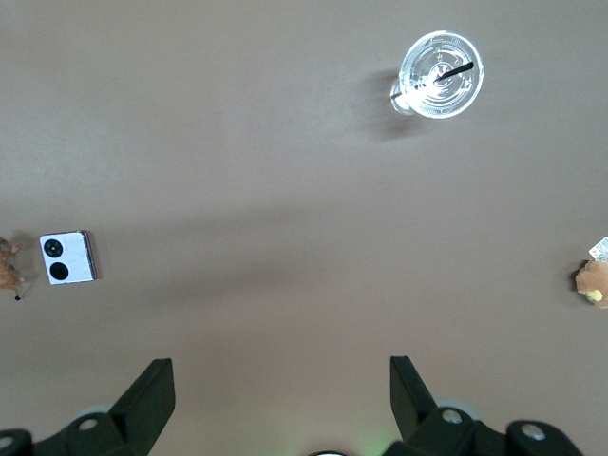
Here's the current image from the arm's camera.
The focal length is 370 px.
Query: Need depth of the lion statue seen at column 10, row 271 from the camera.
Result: The camera is 61.0 centimetres from the lion statue seen at column 10, row 271.
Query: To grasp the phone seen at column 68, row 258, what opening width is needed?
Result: Somewhere near 8.1 centimetres.
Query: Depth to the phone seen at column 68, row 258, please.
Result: 60.5 centimetres.
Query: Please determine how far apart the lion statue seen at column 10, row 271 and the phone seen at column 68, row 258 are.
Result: It comes to 10.4 centimetres.
